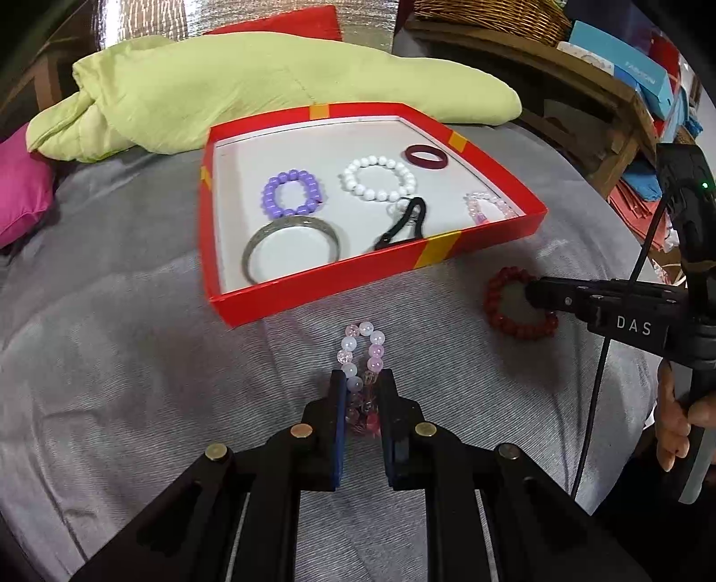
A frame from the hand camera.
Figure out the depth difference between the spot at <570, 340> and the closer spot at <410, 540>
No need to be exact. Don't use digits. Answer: Six centimetres.
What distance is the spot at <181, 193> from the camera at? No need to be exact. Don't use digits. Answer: Twenty-two centimetres.
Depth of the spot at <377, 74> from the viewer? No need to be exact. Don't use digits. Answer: Twenty-nine centimetres.
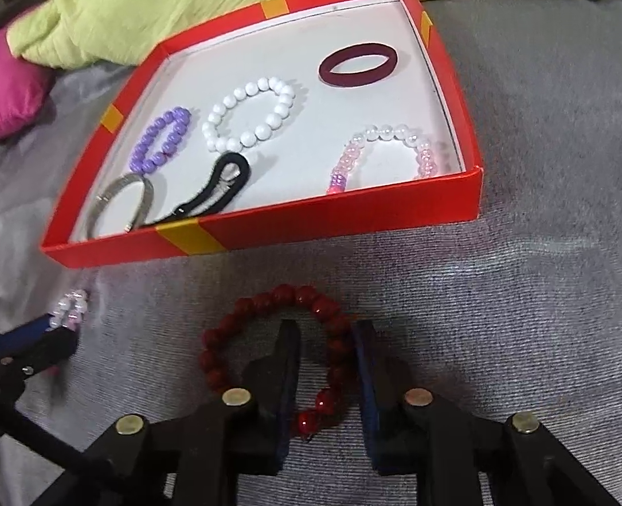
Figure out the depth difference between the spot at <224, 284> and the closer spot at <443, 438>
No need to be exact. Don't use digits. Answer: Nine centimetres.
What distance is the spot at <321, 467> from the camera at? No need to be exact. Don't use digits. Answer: Eleven centimetres.
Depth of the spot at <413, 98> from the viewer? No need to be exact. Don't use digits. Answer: Eighteen centimetres.
